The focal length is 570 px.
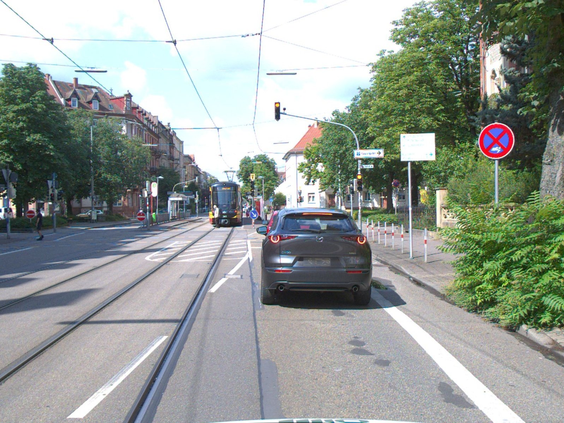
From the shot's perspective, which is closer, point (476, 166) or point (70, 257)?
point (70, 257)

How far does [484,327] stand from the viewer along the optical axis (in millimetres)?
7617

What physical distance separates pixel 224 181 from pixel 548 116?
39.9 meters

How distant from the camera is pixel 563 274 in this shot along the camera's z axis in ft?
24.3

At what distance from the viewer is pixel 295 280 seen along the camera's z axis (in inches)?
337

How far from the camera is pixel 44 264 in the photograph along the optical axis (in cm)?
1696

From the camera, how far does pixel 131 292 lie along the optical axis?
1054cm

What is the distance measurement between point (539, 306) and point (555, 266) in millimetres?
616

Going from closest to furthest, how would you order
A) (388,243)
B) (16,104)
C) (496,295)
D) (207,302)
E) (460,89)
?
(496,295) → (207,302) → (388,243) → (460,89) → (16,104)

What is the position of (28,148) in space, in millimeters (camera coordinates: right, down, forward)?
(-21906, -5203, 49638)

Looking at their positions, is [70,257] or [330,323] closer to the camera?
[330,323]

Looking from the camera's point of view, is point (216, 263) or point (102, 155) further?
point (102, 155)

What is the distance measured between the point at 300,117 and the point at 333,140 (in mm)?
20057

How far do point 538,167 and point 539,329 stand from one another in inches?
501

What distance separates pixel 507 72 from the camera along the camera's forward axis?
15.5m

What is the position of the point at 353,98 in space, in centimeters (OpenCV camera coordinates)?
(594, -897, 4710)

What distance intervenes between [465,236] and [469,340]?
8.73ft

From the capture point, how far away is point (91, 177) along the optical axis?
204ft

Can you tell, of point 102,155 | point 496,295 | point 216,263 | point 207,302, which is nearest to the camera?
point 496,295

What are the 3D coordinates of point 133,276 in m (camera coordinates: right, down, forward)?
(-3.39, 1.42, 13.08)

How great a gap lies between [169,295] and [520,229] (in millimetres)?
5906

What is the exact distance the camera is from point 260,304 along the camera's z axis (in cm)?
918

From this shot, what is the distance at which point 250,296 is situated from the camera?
393 inches
